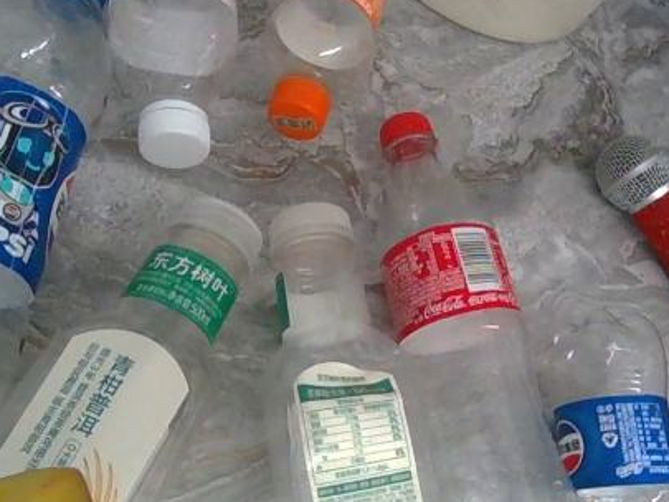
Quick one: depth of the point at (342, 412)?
9.9 inches from the camera.
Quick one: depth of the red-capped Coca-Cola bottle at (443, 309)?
11.4 inches from the camera.
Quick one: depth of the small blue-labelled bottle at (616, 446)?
11.3 inches from the camera.
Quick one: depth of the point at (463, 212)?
12.4 inches from the camera.
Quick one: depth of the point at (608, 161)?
16.3 inches from the camera.
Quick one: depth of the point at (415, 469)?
9.8 inches from the camera.
